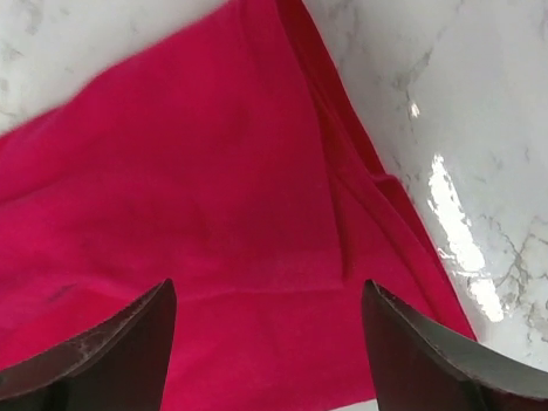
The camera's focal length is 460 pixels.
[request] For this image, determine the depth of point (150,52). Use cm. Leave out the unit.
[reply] 16.7
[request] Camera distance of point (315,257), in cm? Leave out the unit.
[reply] 17.3
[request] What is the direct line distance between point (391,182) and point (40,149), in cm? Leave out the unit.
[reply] 13.4
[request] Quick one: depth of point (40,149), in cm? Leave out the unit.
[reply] 17.7
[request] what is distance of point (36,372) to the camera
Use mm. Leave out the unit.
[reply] 77
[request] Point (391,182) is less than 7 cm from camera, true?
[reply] no
